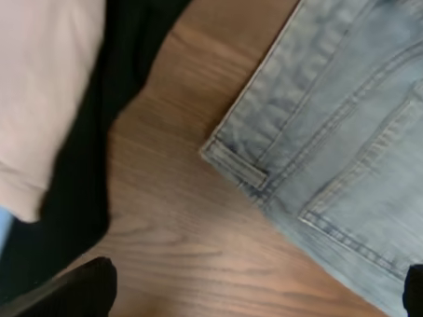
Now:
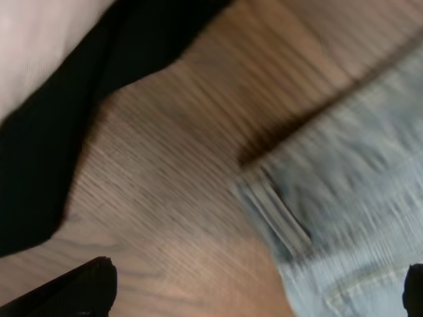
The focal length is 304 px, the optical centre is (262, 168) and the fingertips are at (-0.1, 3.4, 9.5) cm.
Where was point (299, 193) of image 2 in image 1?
[245, 144]
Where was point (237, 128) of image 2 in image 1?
[197, 118]
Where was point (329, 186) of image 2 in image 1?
[264, 134]
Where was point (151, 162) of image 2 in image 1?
[151, 159]
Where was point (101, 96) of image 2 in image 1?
[106, 125]
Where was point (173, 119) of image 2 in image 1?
[155, 126]
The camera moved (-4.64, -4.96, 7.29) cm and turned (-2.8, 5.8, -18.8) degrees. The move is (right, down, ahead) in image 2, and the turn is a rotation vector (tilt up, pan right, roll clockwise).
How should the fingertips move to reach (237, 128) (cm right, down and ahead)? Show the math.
Same point in image 1: (197, 118)
Lens distortion: small
Corrected for the turn = (197, 118) rotated by (2.8, -5.8, 18.8) degrees = (187, 77)
Parallax in y = 77 - 128 = -51 px
Pixels from centre = 77 - 168 = -91 px
Depth = (focal length * move down - pixels from centre * move ahead) / parallax = (304 * (-4.96) - (-91) * 7.29) / (-51) = (-1507.84 - (-663.39)) / (-51) = -844.45 / (-51) = 16.6 cm
Right of the camera = (x - centre x) * depth / focal length = (237 - 262) * 16.6 / 304 = -1.4 cm
Down from the camera = (y - centre y) * depth / focal length = (128 - 168) * 16.6 / 304 = -2.2 cm
From the fingertips = (right, down, depth) - fingertips = (-1.4, -2.2, 16.6) - (-0.1, 3.4, 9.5) = (-1.3, -5.6, 7.1) cm
If I closed now, would that point be between the fingertips? no
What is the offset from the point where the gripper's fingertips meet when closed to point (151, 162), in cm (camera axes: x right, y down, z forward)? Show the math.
Same point in image 1: (151, 159)
Lens distortion: small
Corrected for the turn = (151, 159) rotated by (2.8, -5.8, 18.8) degrees = (126, 101)
Parallax in y = 101 - 162 = -61 px
Pixels from centre = 101 - 168 = -67 px
Depth = (focal length * move down - pixels from centre * move ahead) / parallax = (304 * (-4.96) - (-67) * 7.29) / (-61) = (-1507.84 - (-488.43)) / (-61) = -1019.41 / (-61) = 16.7 cm
Right of the camera = (x - centre x) * depth / focal length = (151 - 262) * 16.7 / 304 = -6.1 cm
Down from the camera = (y - centre y) * depth / focal length = (162 - 168) * 16.7 / 304 = -0.3 cm
From the fingertips = (right, down, depth) - fingertips = (-6.1, -0.3, 16.7) - (-0.1, 3.4, 9.5) = (-6.0, -3.7, 7.2) cm
If I closed now, would that point be between the fingertips? no
